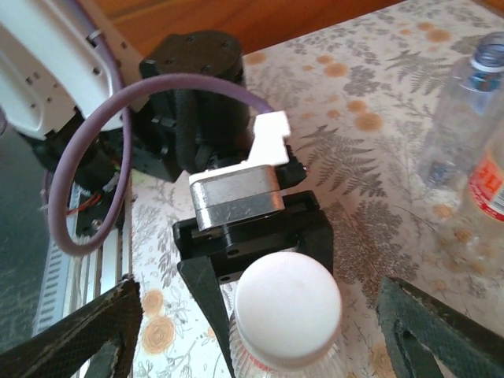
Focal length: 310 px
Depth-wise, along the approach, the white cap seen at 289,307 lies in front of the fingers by 5 mm.
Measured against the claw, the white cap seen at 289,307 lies right.
